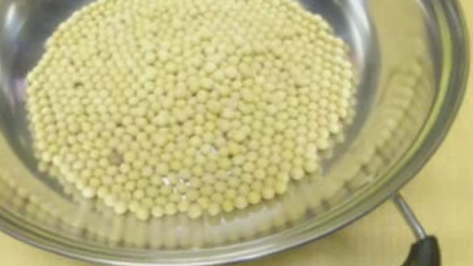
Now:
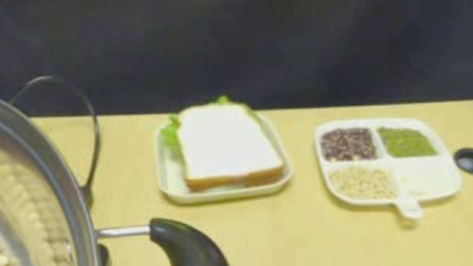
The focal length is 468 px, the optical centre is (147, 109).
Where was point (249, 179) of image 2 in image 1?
out of view
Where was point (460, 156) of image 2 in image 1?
out of view
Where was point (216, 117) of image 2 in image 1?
out of view
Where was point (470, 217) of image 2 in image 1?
out of view
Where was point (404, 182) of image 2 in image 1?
out of view
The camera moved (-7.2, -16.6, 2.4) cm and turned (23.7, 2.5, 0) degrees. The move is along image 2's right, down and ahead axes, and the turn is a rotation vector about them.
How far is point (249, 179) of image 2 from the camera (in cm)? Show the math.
In image 1: out of view, so can't triangulate
Depth ≈ 48.7 cm
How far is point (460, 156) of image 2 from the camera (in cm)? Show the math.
In image 1: out of view, so can't triangulate
Depth ≈ 48.2 cm
